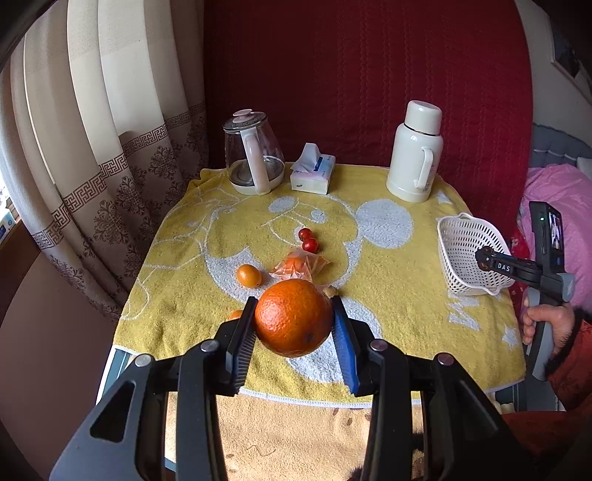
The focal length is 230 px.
Which is narrower when measured in real life, the loose small orange located at (249,275) or the white thermos?

the loose small orange

If the loose small orange located at (249,275) stays put, which way does the white thermos go to reach it, right or left?

left

Given the tissue pack, is the white thermos left or right of it in the image?

right

